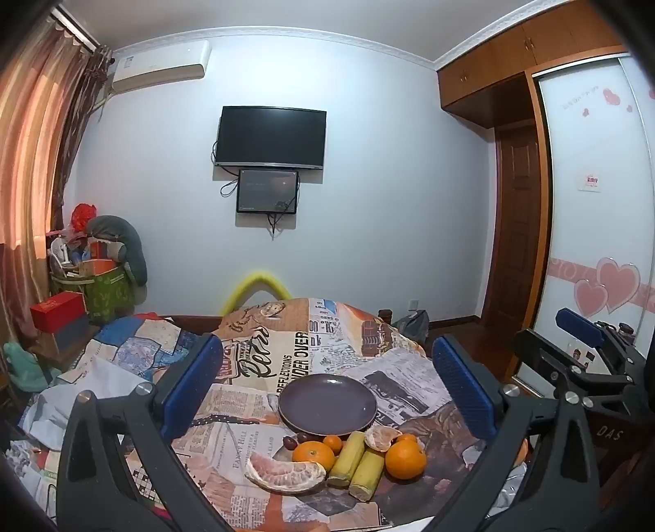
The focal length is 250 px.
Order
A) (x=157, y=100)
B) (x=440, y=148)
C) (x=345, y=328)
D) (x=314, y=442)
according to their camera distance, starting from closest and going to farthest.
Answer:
(x=314, y=442) < (x=345, y=328) < (x=157, y=100) < (x=440, y=148)

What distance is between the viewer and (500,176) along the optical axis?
75.80 inches

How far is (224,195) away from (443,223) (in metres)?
1.763

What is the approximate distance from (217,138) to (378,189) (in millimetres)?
1210

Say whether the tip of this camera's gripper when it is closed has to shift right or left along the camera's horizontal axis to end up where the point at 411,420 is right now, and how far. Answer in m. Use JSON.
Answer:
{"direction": "right", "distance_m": 0.161}

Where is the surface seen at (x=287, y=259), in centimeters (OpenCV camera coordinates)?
(-28.1, -3.6, 174.3)

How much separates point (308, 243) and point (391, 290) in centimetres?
78.1

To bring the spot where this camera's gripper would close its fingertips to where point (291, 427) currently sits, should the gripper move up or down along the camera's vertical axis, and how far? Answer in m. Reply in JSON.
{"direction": "down", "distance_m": 0.258}

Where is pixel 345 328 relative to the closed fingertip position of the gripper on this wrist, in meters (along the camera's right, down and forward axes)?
(0.060, 0.189, 0.730)

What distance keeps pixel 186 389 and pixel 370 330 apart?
0.826m

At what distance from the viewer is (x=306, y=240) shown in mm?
1749

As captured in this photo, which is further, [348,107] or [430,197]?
[430,197]

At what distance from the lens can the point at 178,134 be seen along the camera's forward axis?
1376 mm

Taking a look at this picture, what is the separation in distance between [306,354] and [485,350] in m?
1.856

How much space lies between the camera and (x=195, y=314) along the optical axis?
1.632 metres

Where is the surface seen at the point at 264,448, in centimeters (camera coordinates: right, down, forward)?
(-10.2, 29.5, 31.4)

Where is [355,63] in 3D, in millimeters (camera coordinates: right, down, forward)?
(225, -1630, 1559)

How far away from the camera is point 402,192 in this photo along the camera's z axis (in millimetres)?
1860

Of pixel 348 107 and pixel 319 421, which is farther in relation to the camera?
pixel 348 107

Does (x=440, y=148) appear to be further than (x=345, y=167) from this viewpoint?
Yes

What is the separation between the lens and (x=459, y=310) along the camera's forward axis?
2270 millimetres

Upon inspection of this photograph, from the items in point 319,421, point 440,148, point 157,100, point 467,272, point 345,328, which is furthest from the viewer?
point 467,272

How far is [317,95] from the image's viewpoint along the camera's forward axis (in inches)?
61.30

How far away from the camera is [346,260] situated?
1853mm

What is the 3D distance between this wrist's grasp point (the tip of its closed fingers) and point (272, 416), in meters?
0.383

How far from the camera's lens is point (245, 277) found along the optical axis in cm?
168.5

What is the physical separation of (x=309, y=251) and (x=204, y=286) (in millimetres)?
796
